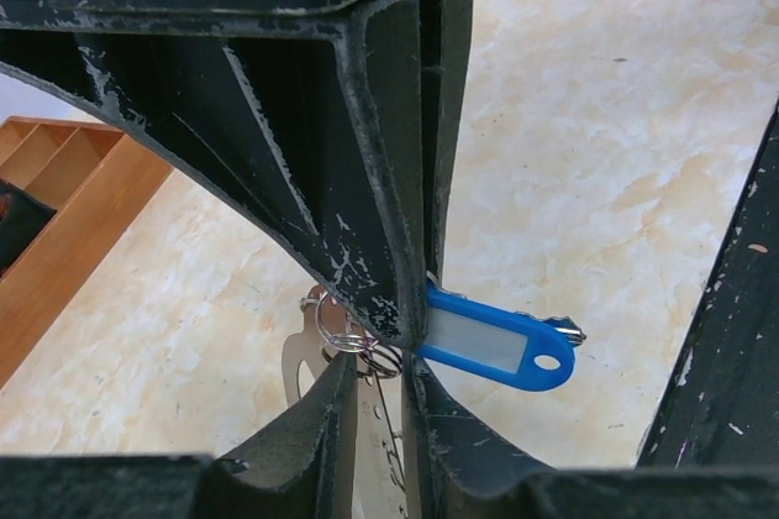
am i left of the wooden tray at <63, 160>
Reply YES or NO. NO.
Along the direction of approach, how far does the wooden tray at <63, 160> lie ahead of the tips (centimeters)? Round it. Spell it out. Thirty-one centimetres.
